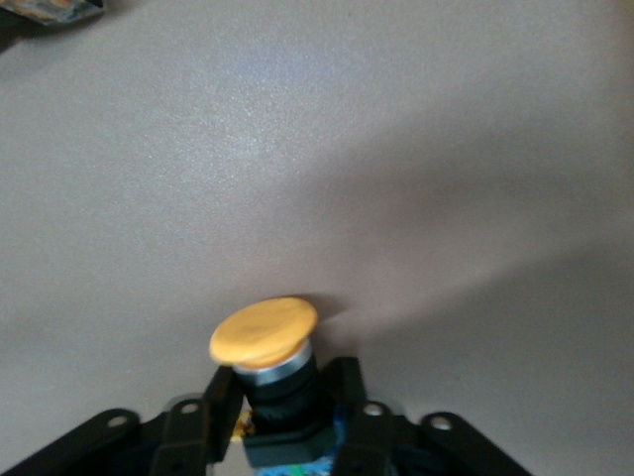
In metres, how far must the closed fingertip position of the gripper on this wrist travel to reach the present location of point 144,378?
0.070

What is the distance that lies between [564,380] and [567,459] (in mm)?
36

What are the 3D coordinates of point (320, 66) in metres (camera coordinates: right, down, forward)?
(0.000, -0.060, 0.133)

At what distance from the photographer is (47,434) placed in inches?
7.45

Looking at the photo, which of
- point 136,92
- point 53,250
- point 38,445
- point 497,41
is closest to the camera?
point 497,41

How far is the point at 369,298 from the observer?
150 mm

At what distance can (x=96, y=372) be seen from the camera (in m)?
0.176

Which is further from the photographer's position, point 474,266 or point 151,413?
point 151,413

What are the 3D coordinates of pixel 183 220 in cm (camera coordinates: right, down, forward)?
(-5.4, -0.8, 15.3)

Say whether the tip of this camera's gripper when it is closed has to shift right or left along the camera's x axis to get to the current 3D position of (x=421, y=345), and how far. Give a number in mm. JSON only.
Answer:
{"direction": "right", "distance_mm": 51}

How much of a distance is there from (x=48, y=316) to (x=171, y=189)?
3.47 inches

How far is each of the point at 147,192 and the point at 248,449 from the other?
106 mm

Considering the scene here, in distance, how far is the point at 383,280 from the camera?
14.7 cm

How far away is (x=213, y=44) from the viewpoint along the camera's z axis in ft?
0.447

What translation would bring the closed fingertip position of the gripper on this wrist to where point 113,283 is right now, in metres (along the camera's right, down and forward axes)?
(-0.078, -0.041, 0.001)

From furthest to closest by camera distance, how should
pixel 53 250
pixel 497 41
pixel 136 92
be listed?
pixel 53 250
pixel 136 92
pixel 497 41

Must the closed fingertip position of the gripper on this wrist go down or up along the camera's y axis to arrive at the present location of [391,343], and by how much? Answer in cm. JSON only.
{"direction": "up", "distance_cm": 1.8}

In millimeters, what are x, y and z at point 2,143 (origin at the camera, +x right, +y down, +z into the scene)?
(-131, -40, 156)

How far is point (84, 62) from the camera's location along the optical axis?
0.144m

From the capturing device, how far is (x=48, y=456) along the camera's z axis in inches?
3.76

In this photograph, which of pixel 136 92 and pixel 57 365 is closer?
pixel 136 92

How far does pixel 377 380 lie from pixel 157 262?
0.340ft

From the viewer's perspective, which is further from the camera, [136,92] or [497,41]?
[136,92]

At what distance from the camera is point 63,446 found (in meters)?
0.099

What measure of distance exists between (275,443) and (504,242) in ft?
0.360

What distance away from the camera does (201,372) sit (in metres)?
0.168

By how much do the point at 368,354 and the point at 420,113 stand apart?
9.4 centimetres
